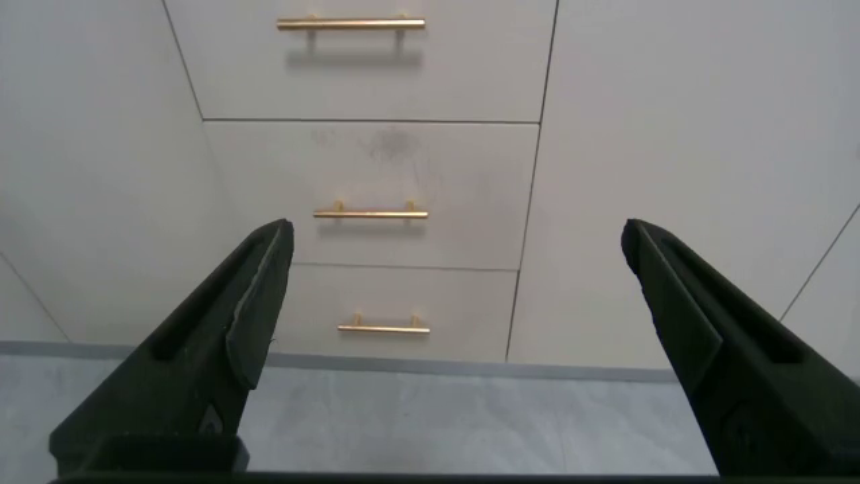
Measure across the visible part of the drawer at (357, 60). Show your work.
True span ≈ 40.2 cm
Opposite edges: (184, 60), (547, 60)
Span in pixels = 547 − 184 = 363 px
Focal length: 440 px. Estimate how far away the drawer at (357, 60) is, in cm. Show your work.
Depth = focal length × true span / span in pixels = 440 × 40.2 / 363 = 48.7 cm
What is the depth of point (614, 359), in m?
0.793
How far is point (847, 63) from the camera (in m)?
0.447
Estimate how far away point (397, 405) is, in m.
0.792
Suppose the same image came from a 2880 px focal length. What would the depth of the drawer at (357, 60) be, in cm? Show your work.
Depth = focal length × true span / span in pixels = 2880 × 40.2 / 363 = 318.9 cm
